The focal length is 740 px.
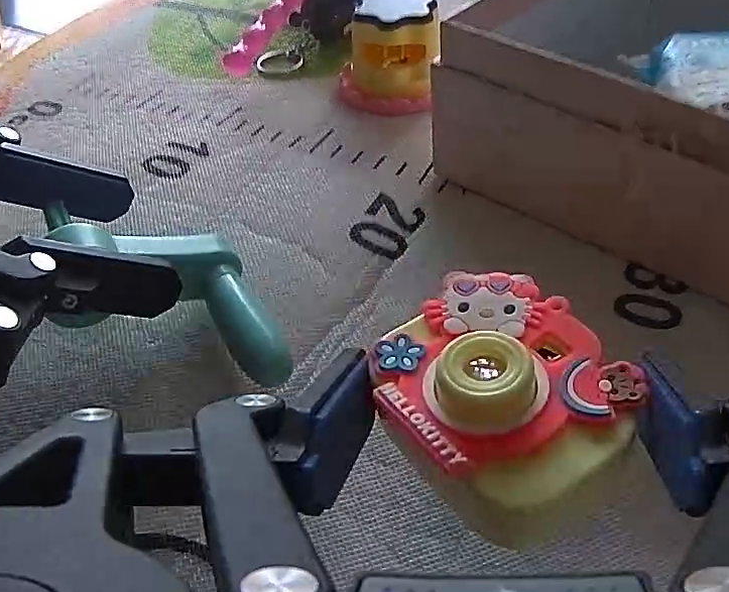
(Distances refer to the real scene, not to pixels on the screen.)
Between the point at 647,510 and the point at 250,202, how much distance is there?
189 millimetres

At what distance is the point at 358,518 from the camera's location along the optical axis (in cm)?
19.5

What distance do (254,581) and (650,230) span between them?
0.696 ft

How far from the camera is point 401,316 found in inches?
9.80

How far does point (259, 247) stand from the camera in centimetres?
27.9

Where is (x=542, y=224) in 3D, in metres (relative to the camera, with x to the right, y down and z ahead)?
(0.067, -0.027, 0.276)

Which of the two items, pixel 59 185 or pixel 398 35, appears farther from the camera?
pixel 398 35

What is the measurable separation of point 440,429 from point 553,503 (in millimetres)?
21

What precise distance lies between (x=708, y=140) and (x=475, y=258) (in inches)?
3.70

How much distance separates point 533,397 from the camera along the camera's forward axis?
113 millimetres

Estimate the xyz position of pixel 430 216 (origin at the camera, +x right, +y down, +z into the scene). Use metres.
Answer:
(0.025, -0.030, 0.284)

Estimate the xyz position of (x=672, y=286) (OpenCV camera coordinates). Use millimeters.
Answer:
(106, -1, 245)

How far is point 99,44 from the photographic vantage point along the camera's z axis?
0.414 m

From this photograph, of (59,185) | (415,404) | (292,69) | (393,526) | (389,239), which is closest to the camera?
(415,404)

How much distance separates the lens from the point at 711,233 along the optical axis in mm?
223

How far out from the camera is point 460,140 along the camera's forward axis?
0.919 ft

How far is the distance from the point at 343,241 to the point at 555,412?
0.173 metres

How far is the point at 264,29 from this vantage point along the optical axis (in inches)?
14.79

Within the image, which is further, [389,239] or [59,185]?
[389,239]

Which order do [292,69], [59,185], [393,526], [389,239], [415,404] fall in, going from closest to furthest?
[415,404], [393,526], [59,185], [389,239], [292,69]

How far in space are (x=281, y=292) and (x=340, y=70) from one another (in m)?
0.155

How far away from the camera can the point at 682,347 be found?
0.742ft

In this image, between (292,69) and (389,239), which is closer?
(389,239)
